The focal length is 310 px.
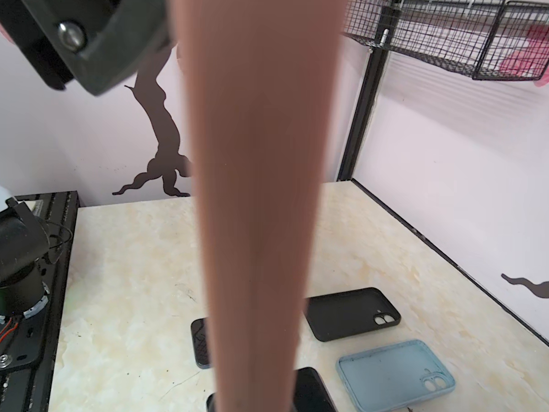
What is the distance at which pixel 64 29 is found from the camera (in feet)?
0.295

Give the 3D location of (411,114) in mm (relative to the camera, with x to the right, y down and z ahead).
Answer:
(322, -202, 769)

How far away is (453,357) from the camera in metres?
0.467

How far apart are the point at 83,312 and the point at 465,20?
2.700 ft

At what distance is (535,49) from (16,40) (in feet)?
2.288

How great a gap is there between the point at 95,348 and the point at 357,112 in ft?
2.605

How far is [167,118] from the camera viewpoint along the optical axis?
68.5 centimetres

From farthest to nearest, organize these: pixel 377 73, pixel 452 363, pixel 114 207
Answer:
1. pixel 377 73
2. pixel 114 207
3. pixel 452 363

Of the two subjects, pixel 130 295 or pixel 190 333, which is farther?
pixel 130 295

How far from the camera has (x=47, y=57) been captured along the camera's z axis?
111 millimetres

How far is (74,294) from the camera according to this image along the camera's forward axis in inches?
17.48

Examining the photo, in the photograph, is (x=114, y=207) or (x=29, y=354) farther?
(x=114, y=207)

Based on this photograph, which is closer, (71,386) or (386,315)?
(71,386)

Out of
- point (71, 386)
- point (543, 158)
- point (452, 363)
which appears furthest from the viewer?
point (543, 158)

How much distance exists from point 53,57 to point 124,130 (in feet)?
1.996

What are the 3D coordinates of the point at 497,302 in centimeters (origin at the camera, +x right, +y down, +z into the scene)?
(42.4, 17.4, 61.8)

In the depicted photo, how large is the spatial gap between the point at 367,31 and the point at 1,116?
80.2 centimetres

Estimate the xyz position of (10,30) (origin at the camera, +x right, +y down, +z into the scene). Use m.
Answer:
(-0.090, -0.056, 0.100)

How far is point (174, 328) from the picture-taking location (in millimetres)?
426

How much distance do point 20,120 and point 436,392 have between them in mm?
827

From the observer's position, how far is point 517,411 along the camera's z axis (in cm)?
41.3

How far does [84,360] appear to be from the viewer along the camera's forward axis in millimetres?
367

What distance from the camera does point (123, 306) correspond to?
0.441 meters
